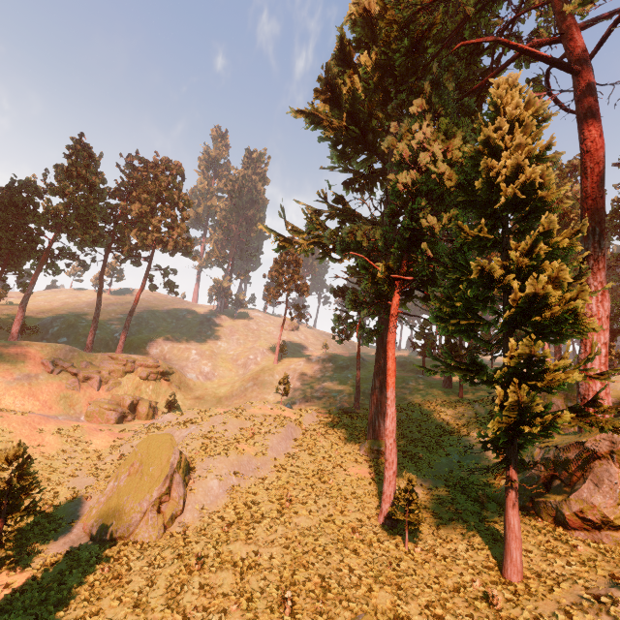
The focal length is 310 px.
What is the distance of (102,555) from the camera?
1567 centimetres

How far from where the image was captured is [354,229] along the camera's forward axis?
73.4ft

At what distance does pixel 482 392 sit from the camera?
1465 inches

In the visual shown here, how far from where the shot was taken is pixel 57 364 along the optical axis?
37.8m

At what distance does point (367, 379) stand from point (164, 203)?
154 ft

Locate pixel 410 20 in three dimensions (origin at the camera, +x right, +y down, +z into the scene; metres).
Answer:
(7.80, -22.50, 24.12)

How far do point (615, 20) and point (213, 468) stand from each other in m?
36.5

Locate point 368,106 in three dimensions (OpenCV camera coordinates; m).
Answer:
(5.43, -18.88, 28.70)

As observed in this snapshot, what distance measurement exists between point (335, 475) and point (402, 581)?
8.85 m

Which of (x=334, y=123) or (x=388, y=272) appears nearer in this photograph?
(x=388, y=272)

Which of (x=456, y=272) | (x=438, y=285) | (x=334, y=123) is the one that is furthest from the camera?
(x=334, y=123)

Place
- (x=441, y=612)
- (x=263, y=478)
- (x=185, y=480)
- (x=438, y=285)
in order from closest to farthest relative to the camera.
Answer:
(x=441, y=612), (x=185, y=480), (x=263, y=478), (x=438, y=285)

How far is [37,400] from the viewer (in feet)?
108

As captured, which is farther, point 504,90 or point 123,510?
point 123,510

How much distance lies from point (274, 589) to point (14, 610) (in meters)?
11.0

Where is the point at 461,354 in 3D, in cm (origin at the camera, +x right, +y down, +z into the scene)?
(1703, 495, 3481)

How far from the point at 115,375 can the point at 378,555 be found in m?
39.6

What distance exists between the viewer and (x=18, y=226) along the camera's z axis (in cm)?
4294

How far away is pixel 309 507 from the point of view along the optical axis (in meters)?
18.7

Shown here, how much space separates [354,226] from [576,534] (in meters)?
21.1

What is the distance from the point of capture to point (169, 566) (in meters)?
14.6

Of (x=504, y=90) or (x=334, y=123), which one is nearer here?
(x=504, y=90)

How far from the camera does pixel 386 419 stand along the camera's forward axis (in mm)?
18969
